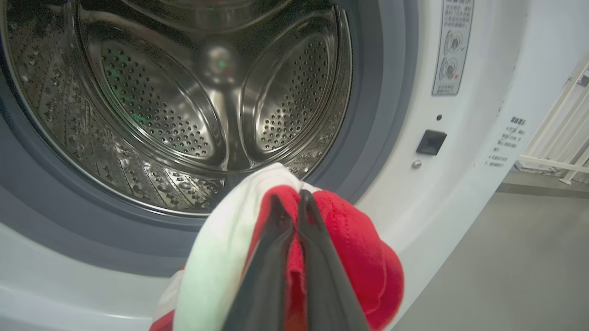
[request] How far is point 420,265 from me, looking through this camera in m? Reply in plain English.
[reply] Along the camera's viewing axis, point 420,265 is 0.228 meters out.
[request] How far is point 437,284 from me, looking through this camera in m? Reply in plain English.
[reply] Along the camera's viewing axis, point 437,284 is 0.587 meters out.
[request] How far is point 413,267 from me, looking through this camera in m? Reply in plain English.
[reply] Along the camera's viewing axis, point 413,267 is 0.228 meters out.
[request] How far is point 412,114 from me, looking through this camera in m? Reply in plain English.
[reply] Along the camera's viewing axis, point 412,114 is 0.167 meters out.
